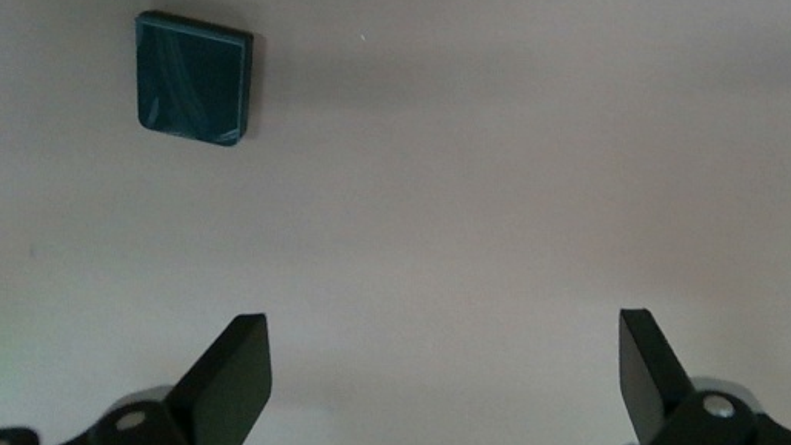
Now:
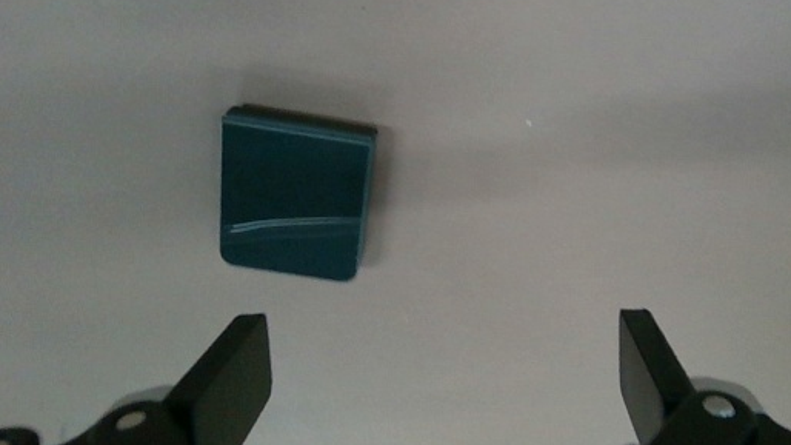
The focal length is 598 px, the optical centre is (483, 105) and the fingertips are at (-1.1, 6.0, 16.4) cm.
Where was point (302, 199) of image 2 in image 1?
[196, 83]
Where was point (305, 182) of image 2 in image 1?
[197, 71]
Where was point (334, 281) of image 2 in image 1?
[223, 146]
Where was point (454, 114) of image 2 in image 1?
[309, 28]
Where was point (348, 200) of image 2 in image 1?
[230, 87]
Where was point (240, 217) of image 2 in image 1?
[151, 94]
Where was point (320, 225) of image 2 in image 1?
[211, 105]
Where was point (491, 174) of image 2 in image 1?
[338, 76]
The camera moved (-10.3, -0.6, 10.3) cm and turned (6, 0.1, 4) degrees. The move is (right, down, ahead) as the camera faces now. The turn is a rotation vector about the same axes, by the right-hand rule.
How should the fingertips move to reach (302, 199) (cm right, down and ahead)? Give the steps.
Match in image 1: (196, 83)
Lens distortion: small
With the camera's turn undone = (196, 83) rotated by (-6, -0.1, -4) degrees = (195, 166)
Disparity in x = 195 - 302 = -107 px
Pixels from centre = 195 - 483 = -288 px
Depth = (focal length * move right - pixels from centre * move ahead) / disparity = (598 * (-10.3) - (-288) * 10.3) / (-107) = (-6159.4 - (-2966.4)) / (-107) = -3193 / (-107) = 29.8 cm
Right of the camera = (x - centre x) * depth / focal length = (302 - 483) * 29.8 / 598 = -9.0 cm
Down from the camera = (y - centre y) * depth / focal length = (199 - 105) * 29.8 / 598 = 4.7 cm
From the fingertips = (right, down, depth) - fingertips = (-9.0, 4.7, 29.8) - (-1.1, 6.0, 16.4) = (-7.9, -1.3, 13.4) cm
Would closing now pinch that exact spot? no
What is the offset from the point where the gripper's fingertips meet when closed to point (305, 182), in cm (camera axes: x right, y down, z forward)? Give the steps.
Match in image 1: (197, 71)
Lens distortion: small
With the camera's turn undone = (197, 71) rotated by (-6, -0.1, -4) degrees = (196, 154)
Disparity in x = 196 - 305 = -109 px
Pixels from centre = 196 - 483 = -287 px
Depth = (focal length * move right - pixels from centre * move ahead) / disparity = (598 * (-10.3) - (-287) * 10.3) / (-109) = (-6159.4 - (-2956.1)) / (-109) = -3203.3 / (-109) = 29.4 cm
Right of the camera = (x - centre x) * depth / focal length = (305 - 483) * 29.4 / 598 = -8.8 cm
Down from the camera = (y - centre y) * depth / focal length = (182 - 105) * 29.4 / 598 = 3.8 cm
From the fingertips = (right, down, depth) - fingertips = (-8.8, 3.8, 29.4) - (-1.1, 6.0, 16.4) = (-7.7, -2.2, 13.0) cm
Would closing now pinch that exact spot? no
